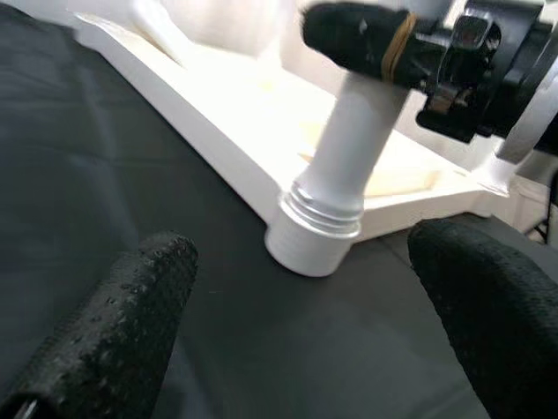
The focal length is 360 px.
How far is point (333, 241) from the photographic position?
0.677ft

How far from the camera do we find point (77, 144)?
250 millimetres

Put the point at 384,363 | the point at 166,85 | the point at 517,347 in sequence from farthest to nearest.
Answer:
the point at 166,85 → the point at 384,363 → the point at 517,347

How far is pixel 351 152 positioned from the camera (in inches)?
7.49

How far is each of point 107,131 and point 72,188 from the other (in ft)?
0.31

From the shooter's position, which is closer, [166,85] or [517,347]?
[517,347]

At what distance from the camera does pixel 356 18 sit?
0.522 ft

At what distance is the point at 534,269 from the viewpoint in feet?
0.21

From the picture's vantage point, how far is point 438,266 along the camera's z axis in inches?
3.27

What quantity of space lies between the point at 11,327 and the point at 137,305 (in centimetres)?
9.2

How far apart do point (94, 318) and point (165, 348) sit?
0.063 feet

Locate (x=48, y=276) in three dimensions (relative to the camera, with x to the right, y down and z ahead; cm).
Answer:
(-9.5, 2.8, 14.7)

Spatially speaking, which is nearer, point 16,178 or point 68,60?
point 16,178

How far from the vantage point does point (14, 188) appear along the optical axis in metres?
0.19

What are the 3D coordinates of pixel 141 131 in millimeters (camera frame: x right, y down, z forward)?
(-118, -66, 309)

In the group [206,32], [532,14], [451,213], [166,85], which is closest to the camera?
[532,14]

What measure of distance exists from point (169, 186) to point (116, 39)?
0.31 meters

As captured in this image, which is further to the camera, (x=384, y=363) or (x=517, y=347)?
(x=384, y=363)

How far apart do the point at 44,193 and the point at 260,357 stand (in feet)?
0.47

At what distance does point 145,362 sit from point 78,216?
0.15 meters

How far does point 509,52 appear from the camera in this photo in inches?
5.33

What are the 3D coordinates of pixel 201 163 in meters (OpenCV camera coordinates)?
(-0.064, -0.037, 0.296)

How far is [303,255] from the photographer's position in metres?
0.21
